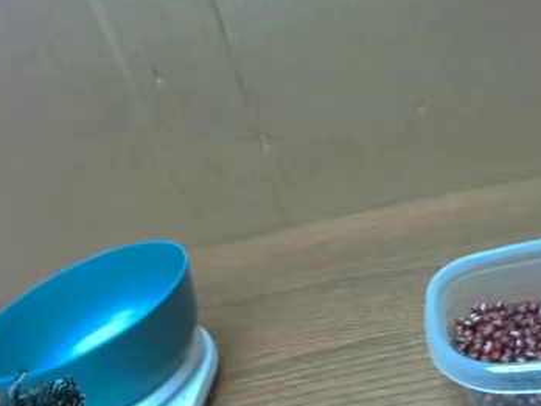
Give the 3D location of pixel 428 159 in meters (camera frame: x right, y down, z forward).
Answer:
(0.188, -0.052, 0.585)

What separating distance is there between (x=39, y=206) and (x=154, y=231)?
16.4 cm

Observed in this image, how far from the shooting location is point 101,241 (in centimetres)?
73.9

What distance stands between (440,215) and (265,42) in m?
0.274

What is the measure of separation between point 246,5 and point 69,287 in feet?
1.111

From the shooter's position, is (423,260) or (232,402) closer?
(232,402)

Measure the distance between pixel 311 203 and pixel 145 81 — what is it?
0.246 metres

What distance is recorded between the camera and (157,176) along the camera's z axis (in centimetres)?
67.5

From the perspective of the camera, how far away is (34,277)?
79.5 centimetres

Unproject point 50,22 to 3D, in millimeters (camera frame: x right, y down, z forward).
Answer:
(-248, -206, 617)

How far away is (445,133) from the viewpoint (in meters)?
0.568

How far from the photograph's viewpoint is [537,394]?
0.755 feet

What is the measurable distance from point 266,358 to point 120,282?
15.1 cm

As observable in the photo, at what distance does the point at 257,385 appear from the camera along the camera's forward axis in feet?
1.300

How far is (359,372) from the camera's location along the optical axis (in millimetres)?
368

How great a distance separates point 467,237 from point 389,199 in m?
0.143

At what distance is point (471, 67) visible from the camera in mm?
532

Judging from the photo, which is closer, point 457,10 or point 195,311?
point 195,311

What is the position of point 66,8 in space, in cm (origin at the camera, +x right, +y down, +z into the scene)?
(-22.7, -21.8, 60.6)

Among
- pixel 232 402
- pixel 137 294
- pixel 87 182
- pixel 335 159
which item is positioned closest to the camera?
pixel 232 402

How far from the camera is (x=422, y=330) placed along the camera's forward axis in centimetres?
38.5

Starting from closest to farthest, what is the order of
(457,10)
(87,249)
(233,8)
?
(457,10)
(233,8)
(87,249)
